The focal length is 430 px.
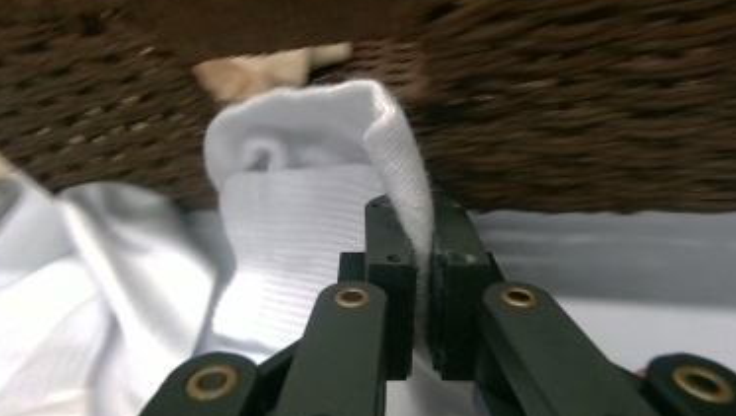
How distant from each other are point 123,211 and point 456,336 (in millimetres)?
189

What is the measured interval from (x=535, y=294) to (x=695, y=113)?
0.095 meters

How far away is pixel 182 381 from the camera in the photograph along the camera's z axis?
0.188 ft

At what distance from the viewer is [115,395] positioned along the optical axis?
165 millimetres

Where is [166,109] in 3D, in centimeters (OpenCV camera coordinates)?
(-7.9, -3.9, 16.9)

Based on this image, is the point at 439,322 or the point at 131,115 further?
the point at 131,115

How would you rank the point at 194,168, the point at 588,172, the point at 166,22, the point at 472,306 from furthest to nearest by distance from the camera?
the point at 194,168, the point at 588,172, the point at 166,22, the point at 472,306

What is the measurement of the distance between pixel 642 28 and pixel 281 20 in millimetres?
95

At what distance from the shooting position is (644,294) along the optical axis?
138 mm

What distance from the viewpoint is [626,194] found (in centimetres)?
15.2

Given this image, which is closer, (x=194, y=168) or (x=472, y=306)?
(x=472, y=306)

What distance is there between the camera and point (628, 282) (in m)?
0.142

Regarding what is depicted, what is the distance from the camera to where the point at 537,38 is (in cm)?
11.4

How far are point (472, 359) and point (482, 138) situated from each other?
0.297 feet

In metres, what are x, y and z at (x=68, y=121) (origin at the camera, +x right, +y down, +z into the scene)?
(-0.132, -0.038, 0.189)

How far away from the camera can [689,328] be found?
0.420 ft

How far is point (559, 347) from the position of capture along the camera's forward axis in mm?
60

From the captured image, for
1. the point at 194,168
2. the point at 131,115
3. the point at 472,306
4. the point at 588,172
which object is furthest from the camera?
the point at 194,168

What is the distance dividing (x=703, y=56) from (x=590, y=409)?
107 millimetres

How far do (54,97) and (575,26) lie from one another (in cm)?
19.2

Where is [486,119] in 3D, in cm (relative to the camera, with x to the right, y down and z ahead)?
(4.0, -3.0, 14.4)

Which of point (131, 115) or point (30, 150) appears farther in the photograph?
point (30, 150)

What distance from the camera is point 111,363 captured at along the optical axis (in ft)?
0.573
